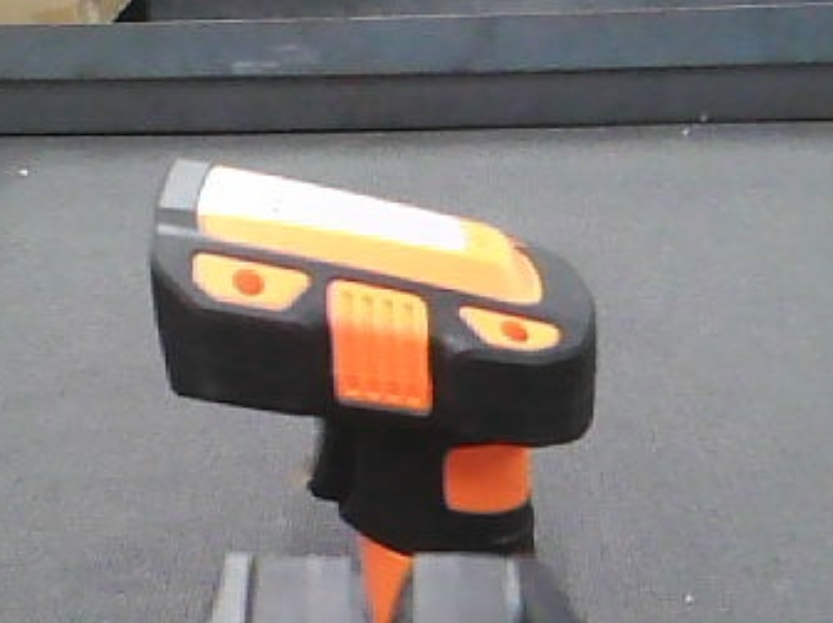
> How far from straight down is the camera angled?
about 62 degrees
